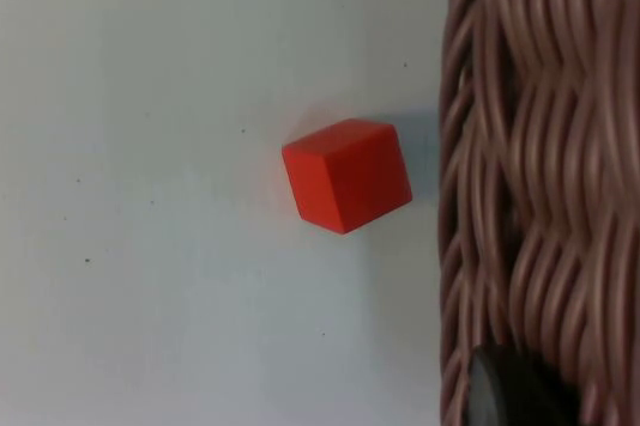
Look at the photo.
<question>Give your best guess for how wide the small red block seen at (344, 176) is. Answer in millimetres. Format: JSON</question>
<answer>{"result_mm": 39}</answer>
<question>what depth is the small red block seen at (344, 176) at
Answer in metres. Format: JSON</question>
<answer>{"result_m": 0.236}</answer>
